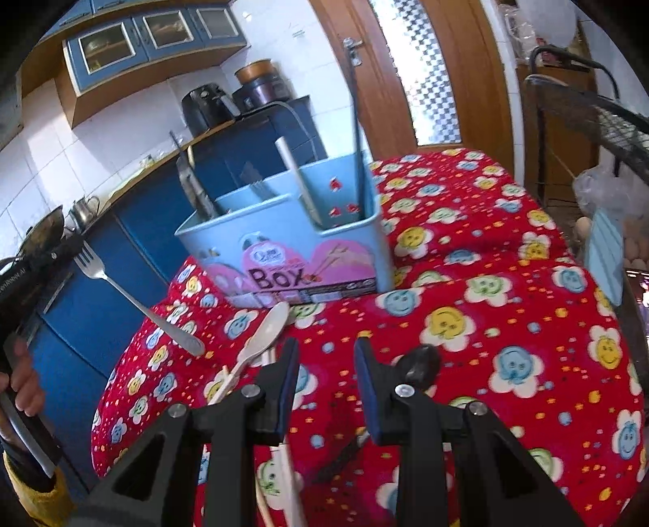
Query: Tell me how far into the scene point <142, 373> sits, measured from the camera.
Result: About 24.3 centimetres.
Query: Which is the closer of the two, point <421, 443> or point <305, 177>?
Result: point <421, 443>
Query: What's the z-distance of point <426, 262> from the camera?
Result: 24.0 centimetres.
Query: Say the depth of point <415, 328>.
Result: Point <415, 328> sits about 17.3 centimetres away.
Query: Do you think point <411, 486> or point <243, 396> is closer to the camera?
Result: Should be point <411, 486>.
